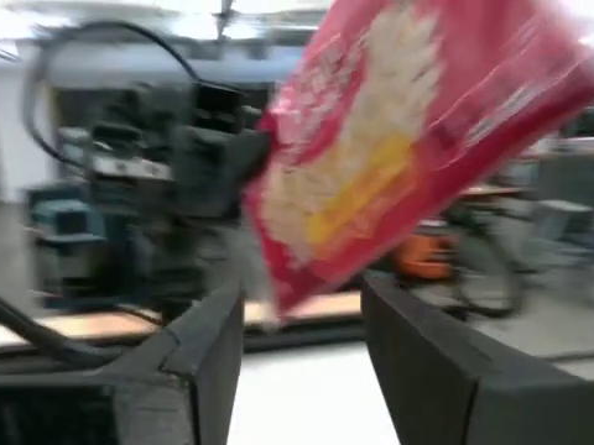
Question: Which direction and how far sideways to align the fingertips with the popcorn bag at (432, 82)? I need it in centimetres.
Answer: right by 4.6 cm

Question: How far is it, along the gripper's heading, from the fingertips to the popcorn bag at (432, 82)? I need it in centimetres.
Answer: 4.4 cm

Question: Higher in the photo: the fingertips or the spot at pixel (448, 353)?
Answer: the fingertips

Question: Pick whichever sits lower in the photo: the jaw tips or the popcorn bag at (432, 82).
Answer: the jaw tips

